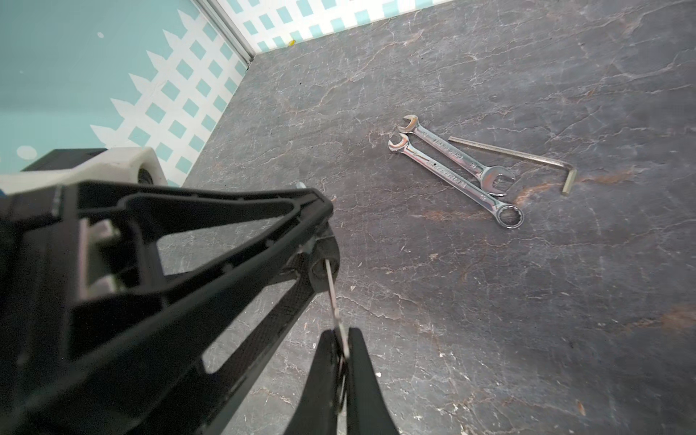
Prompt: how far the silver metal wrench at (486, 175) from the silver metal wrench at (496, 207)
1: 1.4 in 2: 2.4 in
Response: 1

